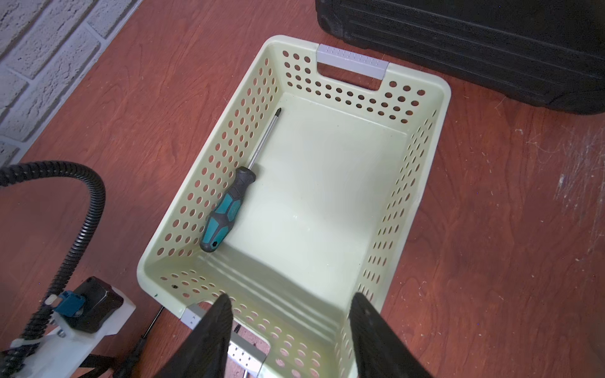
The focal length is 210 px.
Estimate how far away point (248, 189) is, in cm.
29.2
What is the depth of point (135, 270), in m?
0.289
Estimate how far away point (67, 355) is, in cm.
17.8
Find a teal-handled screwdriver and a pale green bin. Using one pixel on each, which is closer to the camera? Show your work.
Teal-handled screwdriver: at (225, 213), depth ≈ 25.8 cm
Pale green bin: at (445, 88), depth ≈ 20.7 cm
Comparison: 20.7 < 25.8
Closer to the camera: pale green bin
